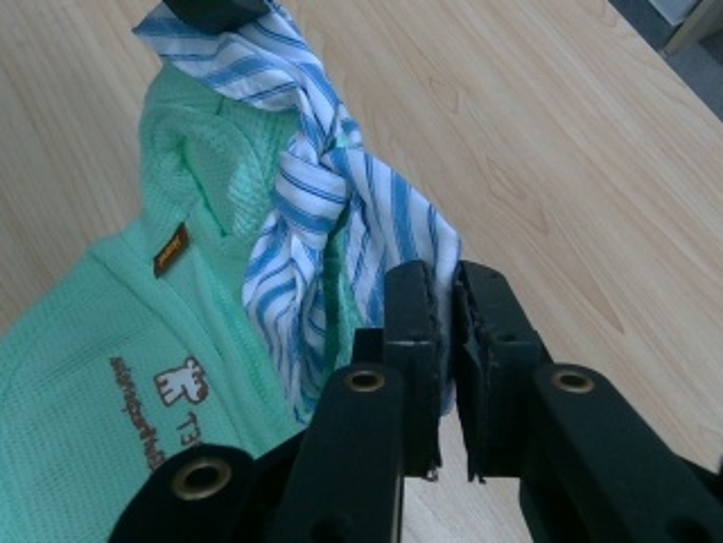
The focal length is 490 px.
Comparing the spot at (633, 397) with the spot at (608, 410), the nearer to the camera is the spot at (608, 410).
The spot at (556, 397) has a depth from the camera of 6.4 centimeters.
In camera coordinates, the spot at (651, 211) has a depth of 30.3 centimeters.
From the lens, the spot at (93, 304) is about 24.6 centimeters away.
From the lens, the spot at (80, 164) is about 27.5 centimeters away.
